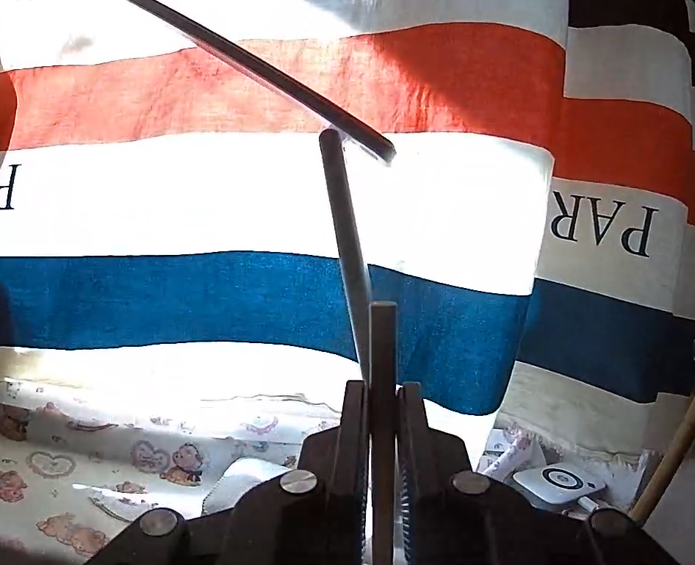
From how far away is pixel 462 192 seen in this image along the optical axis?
21.8 centimetres

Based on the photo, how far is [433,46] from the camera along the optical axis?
218 mm

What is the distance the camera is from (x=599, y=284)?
27.6 centimetres

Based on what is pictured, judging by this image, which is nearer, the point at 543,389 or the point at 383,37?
the point at 383,37

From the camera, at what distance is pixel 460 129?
0.21 meters

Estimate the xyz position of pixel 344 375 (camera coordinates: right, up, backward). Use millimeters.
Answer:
(-2, -60, -291)

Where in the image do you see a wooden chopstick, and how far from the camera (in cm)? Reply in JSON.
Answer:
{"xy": [380, 492], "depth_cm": 10.8}

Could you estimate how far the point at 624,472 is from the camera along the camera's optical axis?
0.34 meters

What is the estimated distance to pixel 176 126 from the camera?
0.26m

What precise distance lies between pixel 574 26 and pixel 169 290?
14.17 inches

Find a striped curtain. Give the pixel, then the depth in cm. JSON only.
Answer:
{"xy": [261, 198], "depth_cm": 27.9}

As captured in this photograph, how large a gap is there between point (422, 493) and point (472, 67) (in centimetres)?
20.5

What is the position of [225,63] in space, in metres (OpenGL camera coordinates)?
(-0.080, 0.139, -0.258)

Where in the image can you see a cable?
[586,502]

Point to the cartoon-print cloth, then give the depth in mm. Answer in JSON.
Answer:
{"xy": [84, 470], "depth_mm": 243}

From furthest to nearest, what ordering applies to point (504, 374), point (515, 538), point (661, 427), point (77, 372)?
point (661, 427)
point (77, 372)
point (504, 374)
point (515, 538)

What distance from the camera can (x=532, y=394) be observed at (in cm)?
31.0

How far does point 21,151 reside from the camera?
0.823 feet

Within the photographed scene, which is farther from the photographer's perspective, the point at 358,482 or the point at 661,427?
the point at 661,427

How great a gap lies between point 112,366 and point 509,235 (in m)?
0.26

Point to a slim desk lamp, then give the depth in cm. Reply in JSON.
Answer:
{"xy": [261, 74], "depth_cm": 22.9}

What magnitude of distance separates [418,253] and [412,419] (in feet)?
0.47
